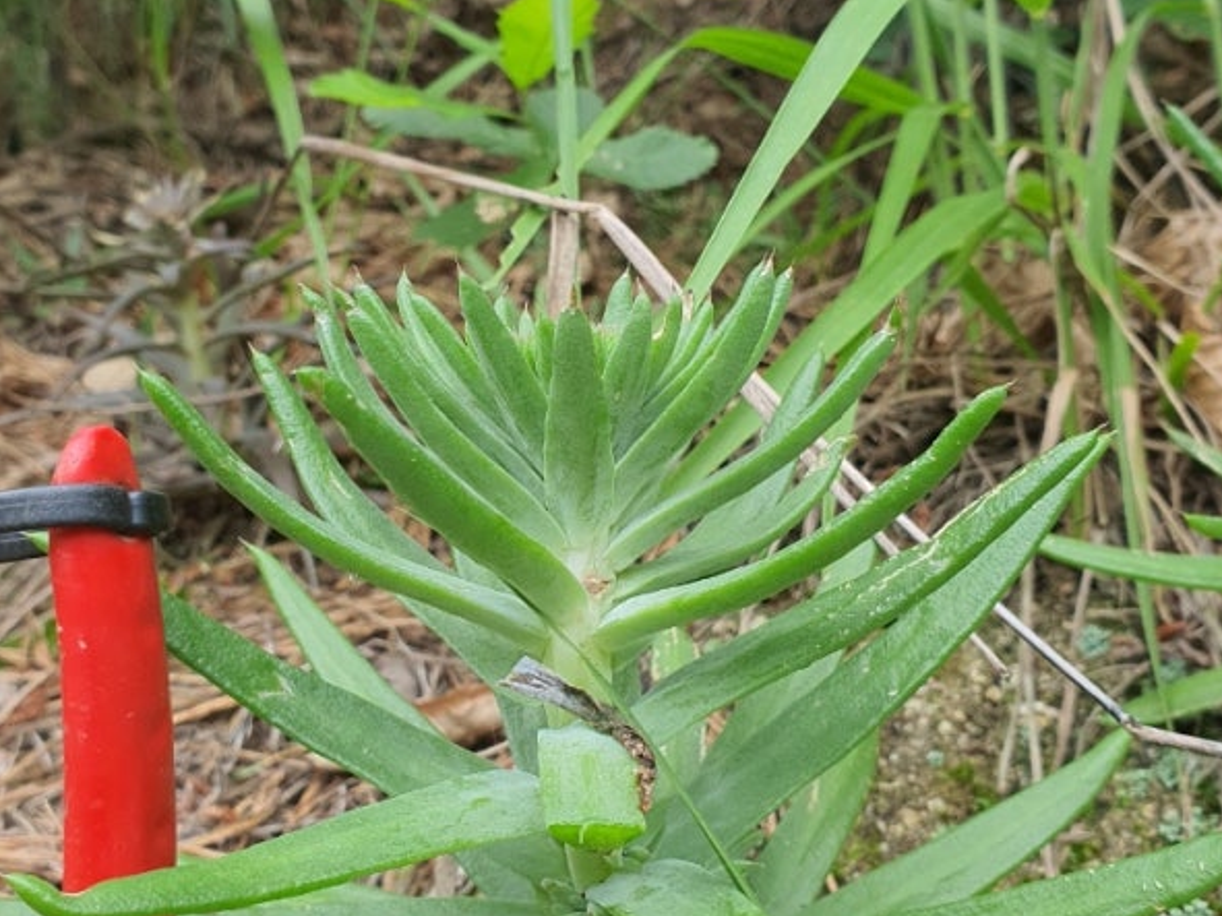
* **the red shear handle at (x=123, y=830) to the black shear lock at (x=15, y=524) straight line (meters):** 0.047
